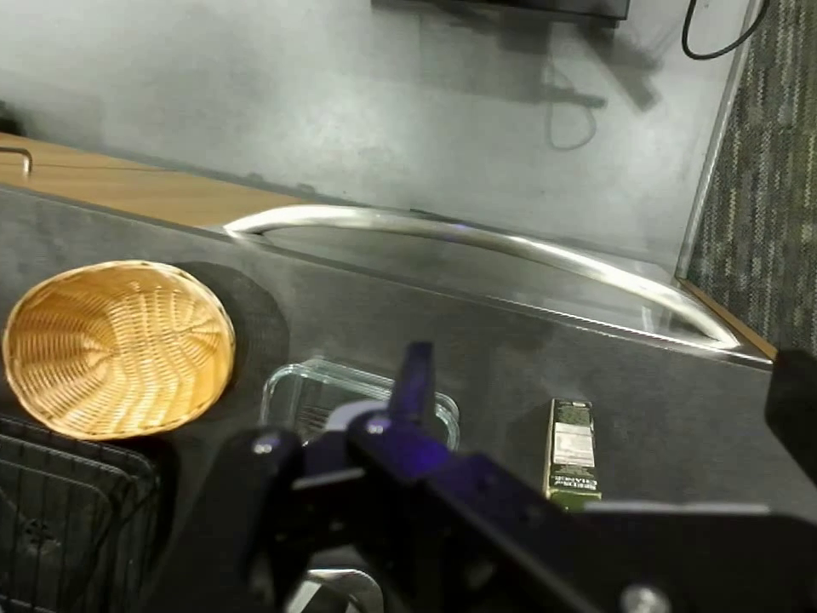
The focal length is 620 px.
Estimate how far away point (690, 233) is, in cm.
141.1
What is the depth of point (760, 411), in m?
0.558
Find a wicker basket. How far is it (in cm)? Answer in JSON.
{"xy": [122, 349], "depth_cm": 62.2}
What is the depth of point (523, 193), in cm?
144.3
